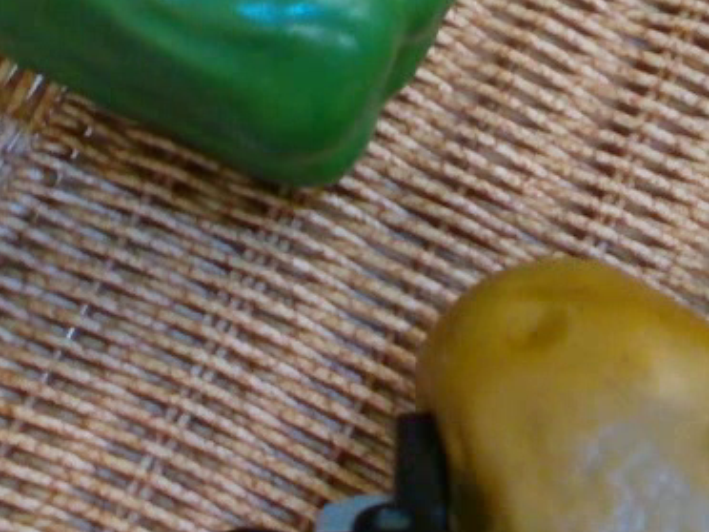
Measured from the camera, the closer of point [65, 193] and point [656, 506] is point [656, 506].
Along the camera's viewing axis, point [387, 416] is 22.5 centimeters out.
Point [100, 149] lies at roughly 23.9 centimeters from the camera.
